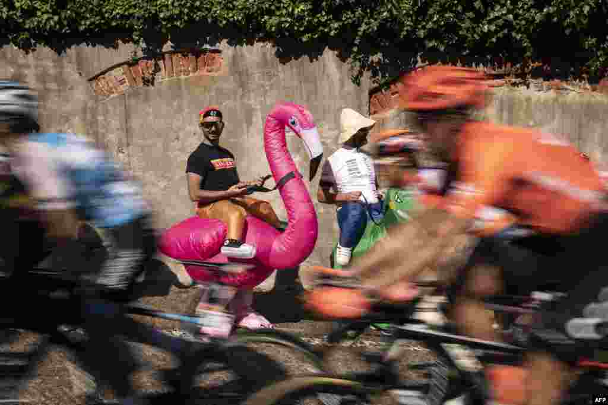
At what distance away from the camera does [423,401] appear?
3199 millimetres

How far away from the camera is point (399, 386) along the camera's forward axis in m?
3.16

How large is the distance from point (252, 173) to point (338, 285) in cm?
604

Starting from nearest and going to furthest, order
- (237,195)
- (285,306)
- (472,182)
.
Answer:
(472,182)
(237,195)
(285,306)

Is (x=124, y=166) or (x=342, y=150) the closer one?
(x=342, y=150)

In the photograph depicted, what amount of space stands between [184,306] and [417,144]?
4799 millimetres

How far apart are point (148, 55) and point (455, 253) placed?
5750 millimetres

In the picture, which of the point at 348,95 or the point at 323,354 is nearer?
the point at 323,354

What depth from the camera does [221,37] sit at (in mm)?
8789

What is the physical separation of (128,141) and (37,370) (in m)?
5.91

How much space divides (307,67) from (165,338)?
5851 millimetres

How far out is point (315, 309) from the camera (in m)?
2.85

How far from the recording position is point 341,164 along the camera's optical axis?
7.29m

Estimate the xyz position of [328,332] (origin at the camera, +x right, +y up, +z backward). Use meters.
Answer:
(0.11, -0.57, -3.30)

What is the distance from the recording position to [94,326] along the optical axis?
317 cm

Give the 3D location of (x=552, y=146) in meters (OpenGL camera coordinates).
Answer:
(0.99, 0.22, -3.01)

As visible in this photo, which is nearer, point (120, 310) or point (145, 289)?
point (120, 310)

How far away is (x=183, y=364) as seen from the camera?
3.24 meters

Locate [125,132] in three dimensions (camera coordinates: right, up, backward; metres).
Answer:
(-2.12, 0.83, -9.02)

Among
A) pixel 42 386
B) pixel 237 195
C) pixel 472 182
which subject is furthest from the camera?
pixel 237 195

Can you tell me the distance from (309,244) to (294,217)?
27 centimetres

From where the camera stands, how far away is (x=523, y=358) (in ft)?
9.75

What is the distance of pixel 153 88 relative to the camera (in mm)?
8945
